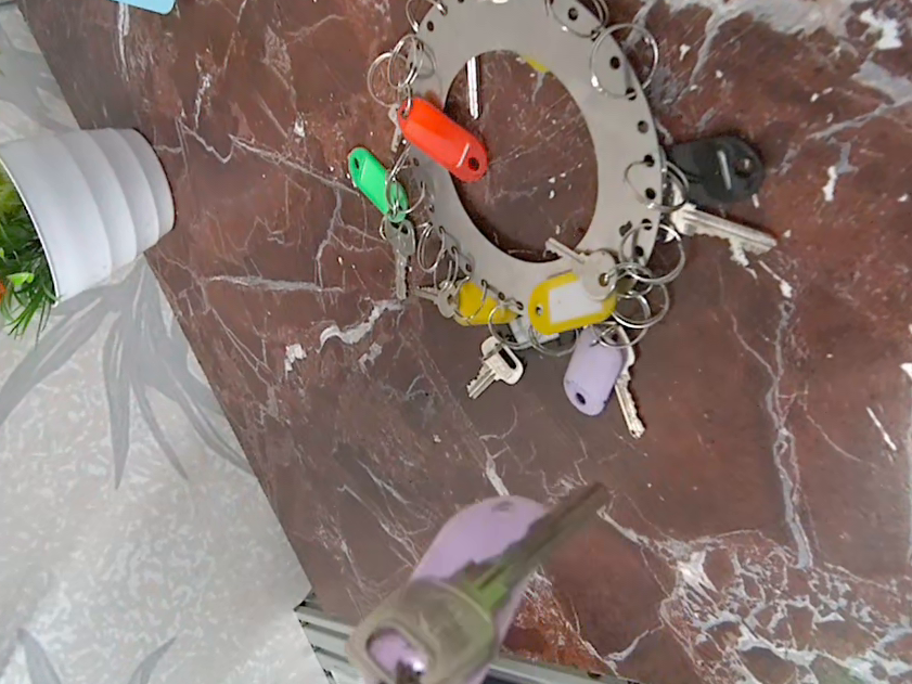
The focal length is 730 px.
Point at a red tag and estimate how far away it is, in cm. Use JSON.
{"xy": [431, 130], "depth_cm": 33.5}
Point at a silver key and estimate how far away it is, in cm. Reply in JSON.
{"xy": [496, 370], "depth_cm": 38.2}
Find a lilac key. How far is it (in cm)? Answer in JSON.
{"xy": [598, 361], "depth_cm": 32.2}
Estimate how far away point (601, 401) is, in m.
0.330
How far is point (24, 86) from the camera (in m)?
0.791
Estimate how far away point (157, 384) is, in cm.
81.8
